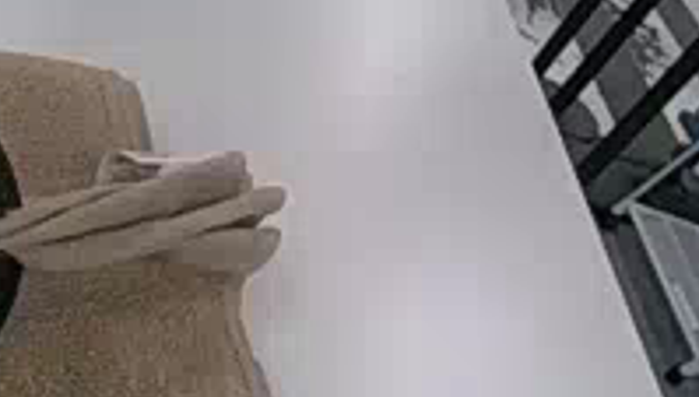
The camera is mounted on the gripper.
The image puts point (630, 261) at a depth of 2.145 m.
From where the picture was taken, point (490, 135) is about 0.515 m away.
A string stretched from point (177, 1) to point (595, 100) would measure 2.519 m.
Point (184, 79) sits 0.404 m from the camera.
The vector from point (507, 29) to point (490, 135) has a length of 0.170 m.
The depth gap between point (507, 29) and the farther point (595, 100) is 2.125 m.
